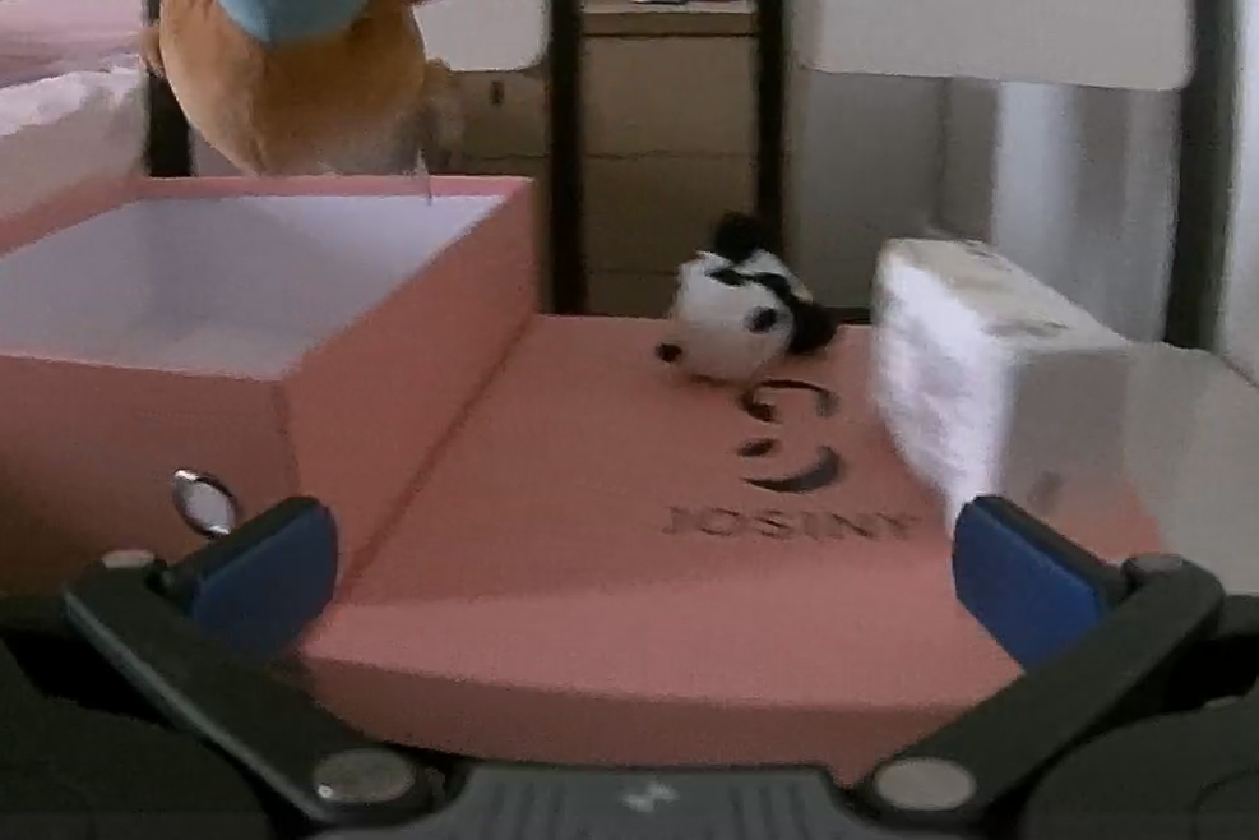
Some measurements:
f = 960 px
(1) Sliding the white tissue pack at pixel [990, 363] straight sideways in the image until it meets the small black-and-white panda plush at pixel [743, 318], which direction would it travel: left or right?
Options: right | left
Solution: left
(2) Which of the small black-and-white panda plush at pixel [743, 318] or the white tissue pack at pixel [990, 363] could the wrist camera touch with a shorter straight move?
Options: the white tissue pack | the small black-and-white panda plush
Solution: the white tissue pack
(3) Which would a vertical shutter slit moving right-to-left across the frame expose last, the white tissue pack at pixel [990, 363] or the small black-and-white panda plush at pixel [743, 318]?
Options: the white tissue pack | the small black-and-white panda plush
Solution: the small black-and-white panda plush
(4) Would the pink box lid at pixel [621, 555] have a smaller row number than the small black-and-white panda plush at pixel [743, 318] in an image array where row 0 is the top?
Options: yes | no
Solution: no
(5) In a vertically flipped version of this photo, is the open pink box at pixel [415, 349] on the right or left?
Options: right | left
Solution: left
